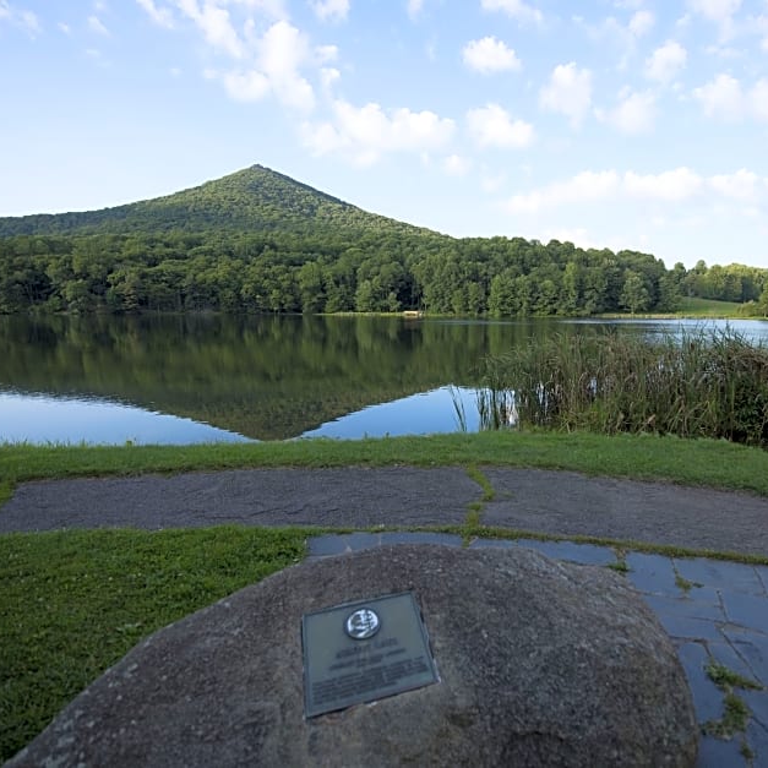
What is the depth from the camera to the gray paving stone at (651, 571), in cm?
369.1
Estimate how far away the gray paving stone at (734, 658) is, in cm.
280.3
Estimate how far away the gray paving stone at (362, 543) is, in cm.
423.8
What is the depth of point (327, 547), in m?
4.152
